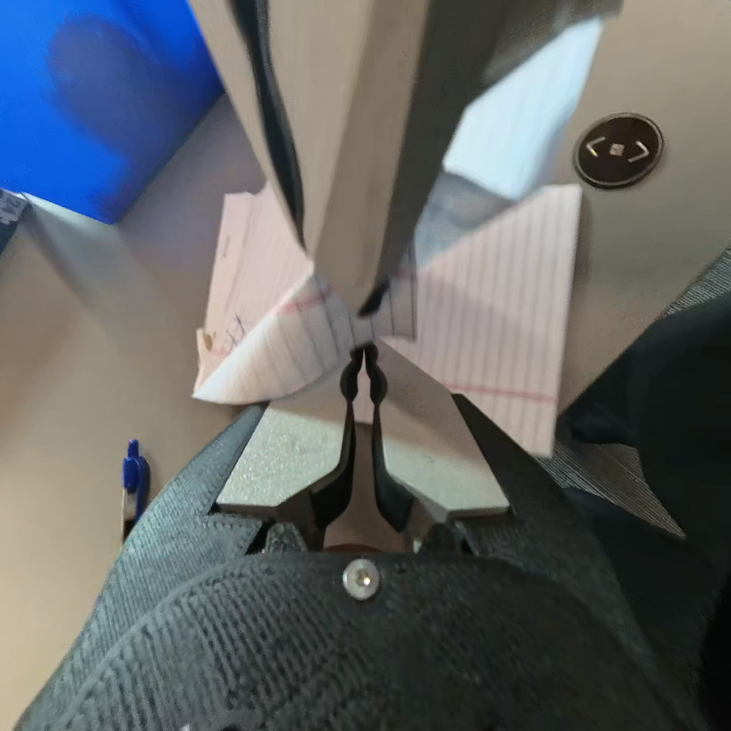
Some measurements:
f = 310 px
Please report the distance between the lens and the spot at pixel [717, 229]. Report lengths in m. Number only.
0.132
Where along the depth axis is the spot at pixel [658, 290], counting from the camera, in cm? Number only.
13.6
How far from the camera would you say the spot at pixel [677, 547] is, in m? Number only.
0.171
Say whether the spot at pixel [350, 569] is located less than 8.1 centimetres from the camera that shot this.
yep
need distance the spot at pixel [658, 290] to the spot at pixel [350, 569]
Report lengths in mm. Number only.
171
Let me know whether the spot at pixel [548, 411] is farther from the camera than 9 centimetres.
yep
